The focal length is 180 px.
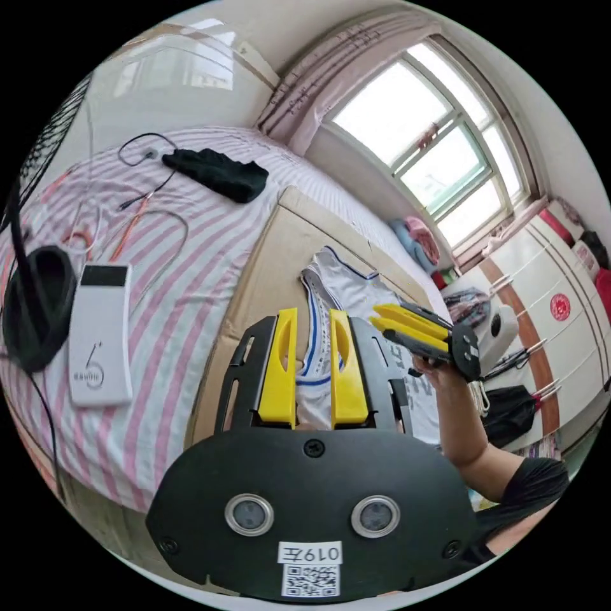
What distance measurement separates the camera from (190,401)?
0.257 m

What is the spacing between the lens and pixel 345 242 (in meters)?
1.021

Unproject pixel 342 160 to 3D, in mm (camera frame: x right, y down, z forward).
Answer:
(522, -2270, 2130)

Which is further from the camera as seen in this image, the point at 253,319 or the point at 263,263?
the point at 263,263

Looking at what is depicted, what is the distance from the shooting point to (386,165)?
2.351m

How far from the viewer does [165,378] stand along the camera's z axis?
25.0 centimetres

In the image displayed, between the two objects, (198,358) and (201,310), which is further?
(201,310)

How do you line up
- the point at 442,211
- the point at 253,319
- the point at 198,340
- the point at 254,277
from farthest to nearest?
the point at 442,211, the point at 254,277, the point at 253,319, the point at 198,340

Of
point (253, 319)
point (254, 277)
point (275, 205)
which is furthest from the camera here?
point (275, 205)

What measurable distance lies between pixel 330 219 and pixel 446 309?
2439 millimetres

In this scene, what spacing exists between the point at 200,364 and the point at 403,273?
5.452 feet

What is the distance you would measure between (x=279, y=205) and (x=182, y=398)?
0.885 m

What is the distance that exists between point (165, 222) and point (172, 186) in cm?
22.0

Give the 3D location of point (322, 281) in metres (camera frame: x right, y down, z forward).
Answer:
(0.049, -0.095, 0.595)

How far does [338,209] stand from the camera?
57.23 inches

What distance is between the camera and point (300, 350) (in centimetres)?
44.0

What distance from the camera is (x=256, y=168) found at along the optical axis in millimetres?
743

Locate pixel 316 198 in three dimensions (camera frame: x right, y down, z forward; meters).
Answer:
(0.071, -0.887, 1.267)

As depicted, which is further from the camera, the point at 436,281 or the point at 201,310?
the point at 436,281

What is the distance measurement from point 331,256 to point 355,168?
2546 millimetres

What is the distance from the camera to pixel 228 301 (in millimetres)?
407

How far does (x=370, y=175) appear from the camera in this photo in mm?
2281

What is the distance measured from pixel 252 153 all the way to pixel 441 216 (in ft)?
12.589
